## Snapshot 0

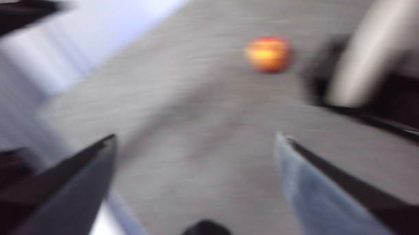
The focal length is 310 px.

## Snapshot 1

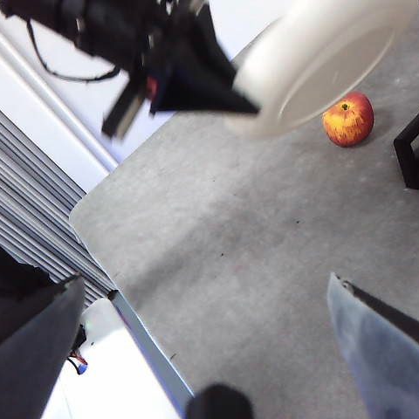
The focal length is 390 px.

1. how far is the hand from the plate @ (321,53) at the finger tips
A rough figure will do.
The gap between the jaw tips and the plate @ (321,53) is about 23 cm.
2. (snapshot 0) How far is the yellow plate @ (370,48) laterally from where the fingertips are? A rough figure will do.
The left/right gap between the gripper fingers and the yellow plate @ (370,48) measures 20 cm right.
